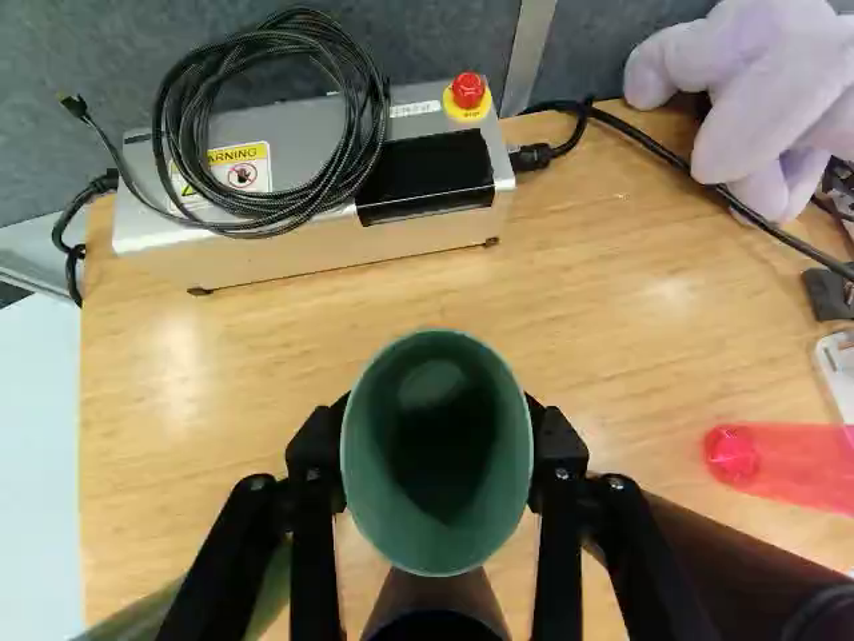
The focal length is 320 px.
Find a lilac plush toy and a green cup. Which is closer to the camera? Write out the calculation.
Lilac plush toy: at (771, 60), depth ≈ 26.7 cm
Green cup: at (416, 454), depth ≈ 18.0 cm
Compare the depths: 18.0 < 26.7
Closer: green cup
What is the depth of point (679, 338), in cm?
35.7
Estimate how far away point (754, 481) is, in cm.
28.1
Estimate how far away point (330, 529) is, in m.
0.102
